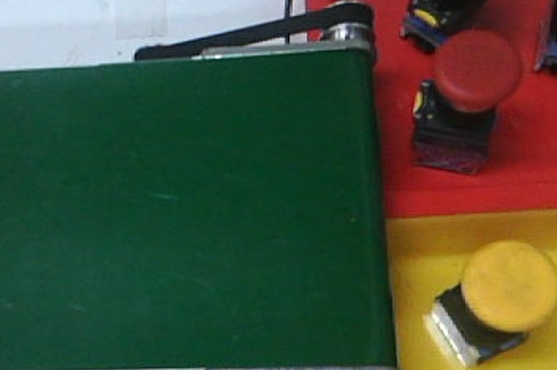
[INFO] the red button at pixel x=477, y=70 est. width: 1.4in.
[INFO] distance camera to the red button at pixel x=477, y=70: 13.2in.
